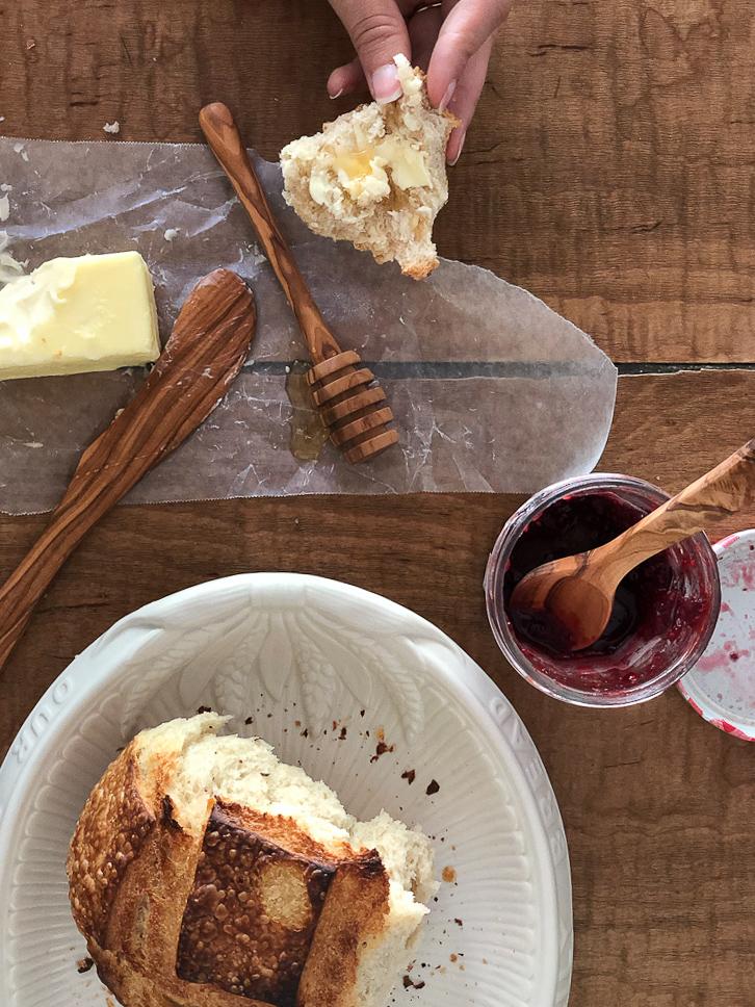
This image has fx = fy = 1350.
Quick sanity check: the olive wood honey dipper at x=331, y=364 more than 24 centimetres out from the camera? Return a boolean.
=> true
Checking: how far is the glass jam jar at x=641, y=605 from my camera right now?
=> It's about 48.6 centimetres away.
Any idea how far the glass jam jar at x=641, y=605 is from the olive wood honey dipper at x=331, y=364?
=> Straight line: 14.4 centimetres.
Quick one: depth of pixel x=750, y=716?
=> Depth: 52.1 centimetres.
